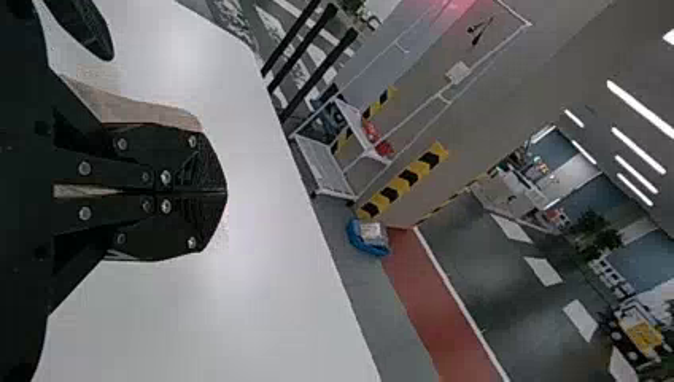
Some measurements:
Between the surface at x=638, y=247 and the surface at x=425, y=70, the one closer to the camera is the surface at x=425, y=70.
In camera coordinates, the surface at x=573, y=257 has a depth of 34 ft.
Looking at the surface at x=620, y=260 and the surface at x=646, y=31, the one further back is the surface at x=620, y=260.
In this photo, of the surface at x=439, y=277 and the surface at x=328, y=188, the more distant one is the surface at x=439, y=277.
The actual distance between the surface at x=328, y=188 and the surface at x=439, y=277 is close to 4 ft.
